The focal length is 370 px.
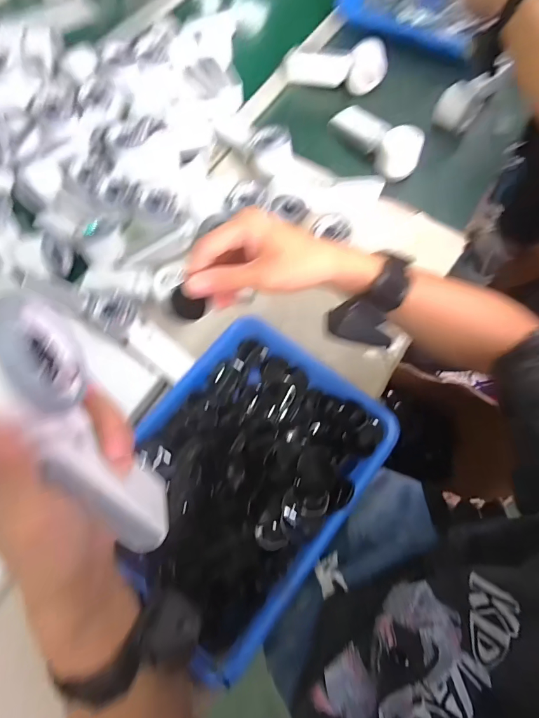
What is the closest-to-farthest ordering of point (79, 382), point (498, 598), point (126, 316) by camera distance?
point (79, 382) < point (498, 598) < point (126, 316)

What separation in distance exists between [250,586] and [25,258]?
503 millimetres

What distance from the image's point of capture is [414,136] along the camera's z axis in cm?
56.3

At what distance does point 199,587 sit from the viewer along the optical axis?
0.387 metres

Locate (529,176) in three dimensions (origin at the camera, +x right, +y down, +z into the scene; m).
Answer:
(0.525, -0.369, 0.747)

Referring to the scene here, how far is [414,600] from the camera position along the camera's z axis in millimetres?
381

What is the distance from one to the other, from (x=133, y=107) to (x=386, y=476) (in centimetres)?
72.7

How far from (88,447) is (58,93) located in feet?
2.121

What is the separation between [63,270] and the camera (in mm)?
547

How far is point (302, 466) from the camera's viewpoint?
41.0 cm

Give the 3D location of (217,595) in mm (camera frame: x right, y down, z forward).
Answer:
(-55, 249, 391)

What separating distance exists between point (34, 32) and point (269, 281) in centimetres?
77.9

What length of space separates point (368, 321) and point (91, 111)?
59.2cm

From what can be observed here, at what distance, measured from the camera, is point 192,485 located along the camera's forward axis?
40.4cm

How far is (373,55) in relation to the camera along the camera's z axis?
0.646 m

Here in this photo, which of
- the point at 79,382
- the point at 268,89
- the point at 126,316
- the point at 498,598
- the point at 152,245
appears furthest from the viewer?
the point at 268,89

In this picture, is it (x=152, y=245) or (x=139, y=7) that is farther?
(x=139, y=7)

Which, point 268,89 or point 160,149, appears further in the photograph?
point 268,89

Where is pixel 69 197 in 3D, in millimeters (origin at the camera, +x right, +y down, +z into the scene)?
(-302, -244, 559)

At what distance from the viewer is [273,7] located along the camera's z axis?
2047mm

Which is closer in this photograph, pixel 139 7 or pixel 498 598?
pixel 498 598

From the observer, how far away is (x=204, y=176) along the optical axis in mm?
583

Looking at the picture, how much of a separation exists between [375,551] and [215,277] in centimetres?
39.8
